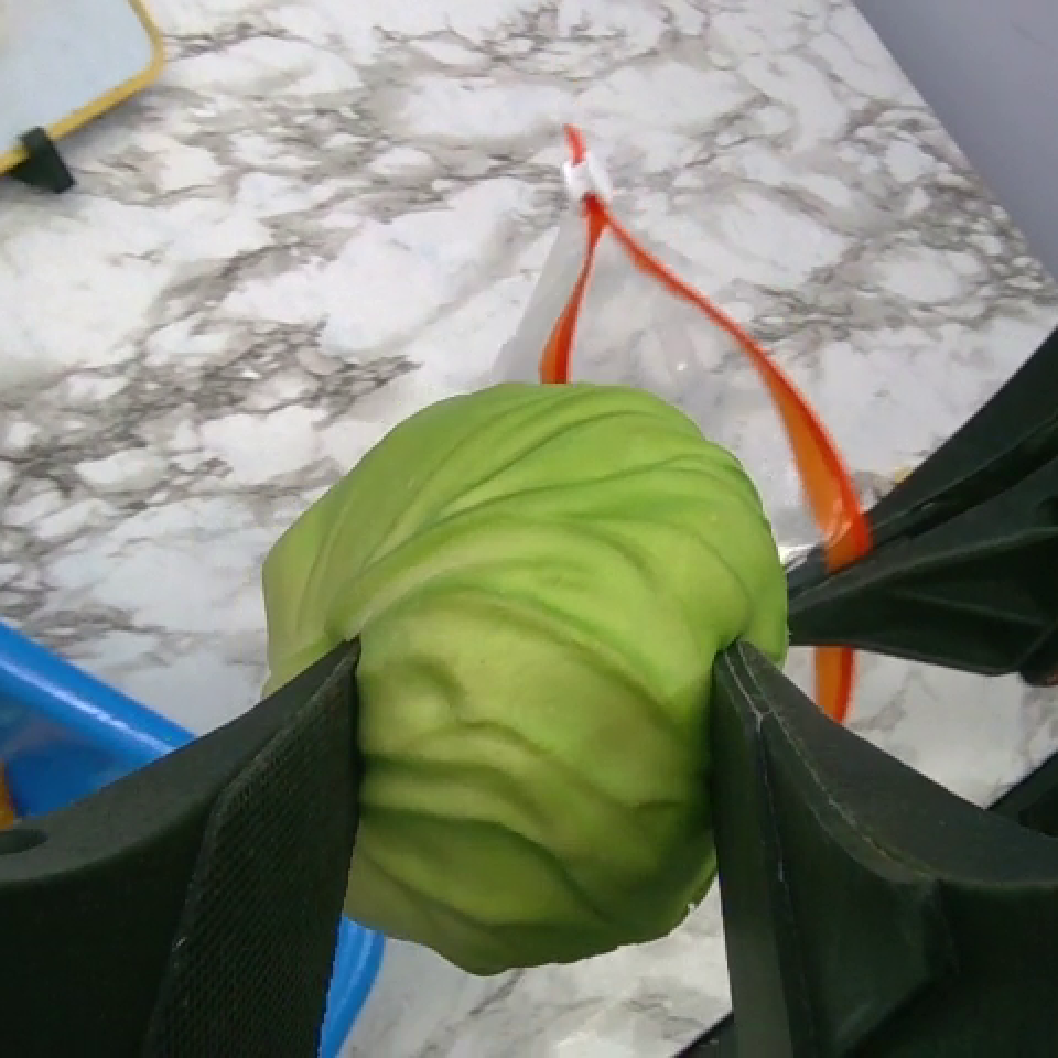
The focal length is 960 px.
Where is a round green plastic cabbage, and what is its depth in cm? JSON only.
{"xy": [534, 552], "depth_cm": 13.1}
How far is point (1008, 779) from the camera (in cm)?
57.3
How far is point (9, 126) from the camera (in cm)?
46.8
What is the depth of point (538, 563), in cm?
13.0
